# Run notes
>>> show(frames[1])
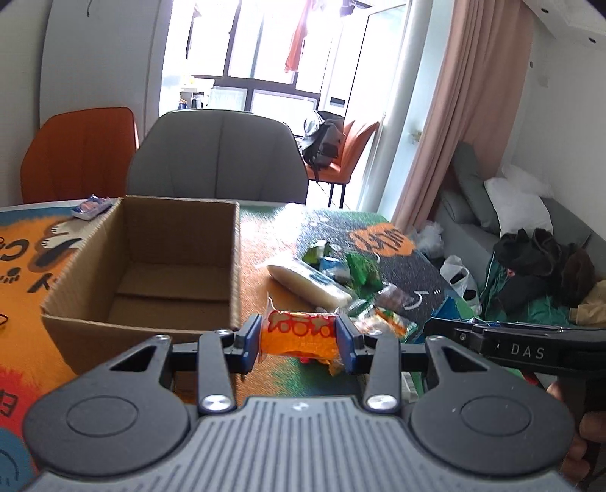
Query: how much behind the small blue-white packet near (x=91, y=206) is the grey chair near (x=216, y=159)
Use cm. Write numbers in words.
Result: Twenty-nine centimetres.
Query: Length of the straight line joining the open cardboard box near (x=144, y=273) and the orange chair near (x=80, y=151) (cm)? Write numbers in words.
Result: Sixty-nine centimetres.
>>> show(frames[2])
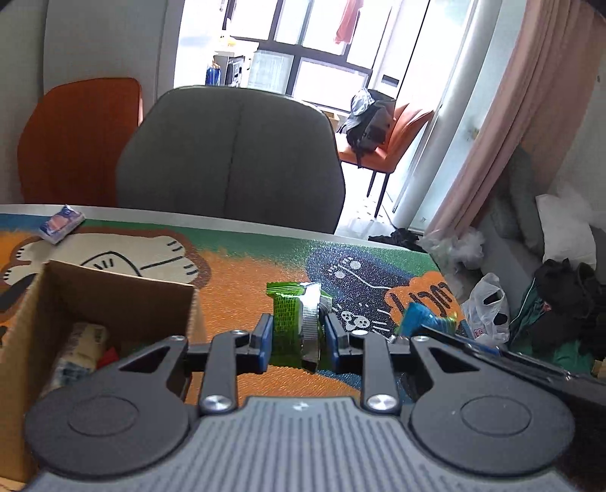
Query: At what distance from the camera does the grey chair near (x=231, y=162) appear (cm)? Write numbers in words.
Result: Fifty-seven centimetres.
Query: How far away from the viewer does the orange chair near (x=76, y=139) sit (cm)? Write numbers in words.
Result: Fifty-five centimetres.
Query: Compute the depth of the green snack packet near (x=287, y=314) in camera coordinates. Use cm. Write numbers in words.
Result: Fourteen centimetres.
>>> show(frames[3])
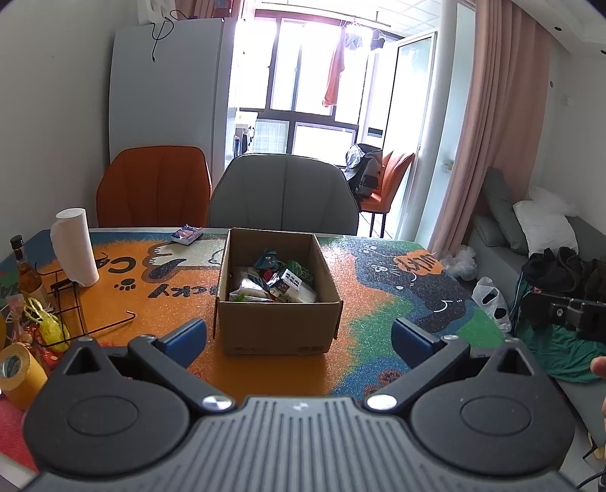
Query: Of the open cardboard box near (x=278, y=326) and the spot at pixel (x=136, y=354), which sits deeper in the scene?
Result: The open cardboard box near (x=278, y=326).
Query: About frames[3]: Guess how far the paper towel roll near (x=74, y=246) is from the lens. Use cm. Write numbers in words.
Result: Thirty-nine centimetres.
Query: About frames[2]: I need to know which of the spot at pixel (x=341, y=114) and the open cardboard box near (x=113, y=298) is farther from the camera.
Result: The spot at pixel (x=341, y=114).
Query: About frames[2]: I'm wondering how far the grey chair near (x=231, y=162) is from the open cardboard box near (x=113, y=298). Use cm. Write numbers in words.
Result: Forty-four centimetres.
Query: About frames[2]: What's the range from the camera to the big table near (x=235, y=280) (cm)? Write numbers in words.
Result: Thirty-five centimetres.
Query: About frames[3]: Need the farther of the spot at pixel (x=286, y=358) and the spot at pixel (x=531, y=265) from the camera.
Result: The spot at pixel (x=531, y=265).
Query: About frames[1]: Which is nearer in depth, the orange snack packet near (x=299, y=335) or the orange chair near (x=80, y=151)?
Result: The orange snack packet.
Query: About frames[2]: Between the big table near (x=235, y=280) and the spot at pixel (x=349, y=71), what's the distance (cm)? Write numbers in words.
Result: Three hundred four centimetres.
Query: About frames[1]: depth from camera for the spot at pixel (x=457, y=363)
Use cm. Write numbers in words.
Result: Eight centimetres.
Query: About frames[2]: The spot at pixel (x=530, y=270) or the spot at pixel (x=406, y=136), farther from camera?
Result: The spot at pixel (x=406, y=136).
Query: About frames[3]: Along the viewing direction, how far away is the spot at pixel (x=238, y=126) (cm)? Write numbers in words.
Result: One hundred seventy-nine centimetres.
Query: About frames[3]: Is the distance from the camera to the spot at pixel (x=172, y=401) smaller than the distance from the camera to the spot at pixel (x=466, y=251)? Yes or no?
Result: Yes.
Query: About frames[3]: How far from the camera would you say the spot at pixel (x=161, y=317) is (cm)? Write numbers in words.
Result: Forty-one centimetres.
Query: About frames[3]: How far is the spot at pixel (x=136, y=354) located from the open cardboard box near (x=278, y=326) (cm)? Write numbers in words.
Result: Twenty-eight centimetres.
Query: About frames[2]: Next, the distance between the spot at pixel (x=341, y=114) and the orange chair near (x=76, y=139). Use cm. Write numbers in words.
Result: Two hundred seventy-six centimetres.
